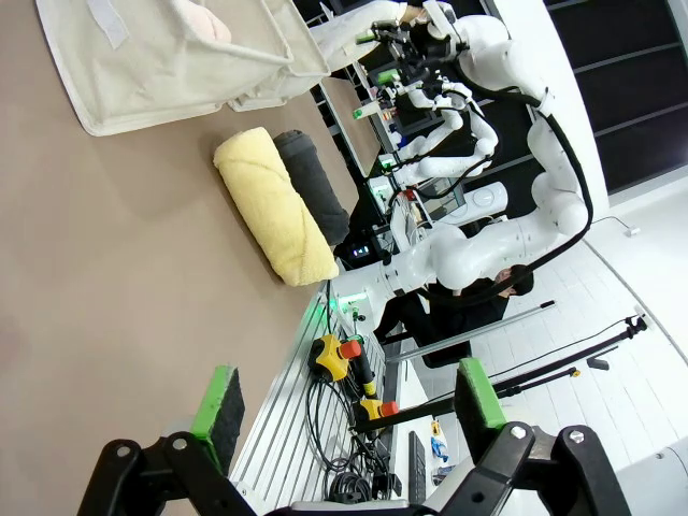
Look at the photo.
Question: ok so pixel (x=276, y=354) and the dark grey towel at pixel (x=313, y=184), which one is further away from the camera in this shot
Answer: the dark grey towel at pixel (x=313, y=184)

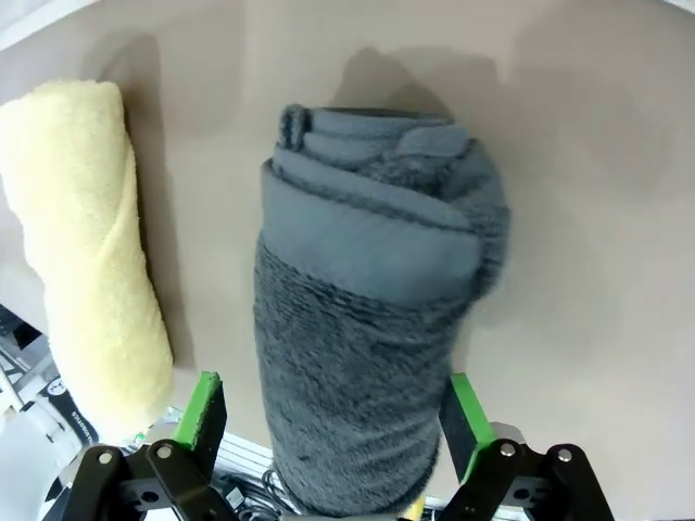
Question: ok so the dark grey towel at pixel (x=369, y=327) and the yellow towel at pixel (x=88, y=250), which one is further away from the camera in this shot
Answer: the yellow towel

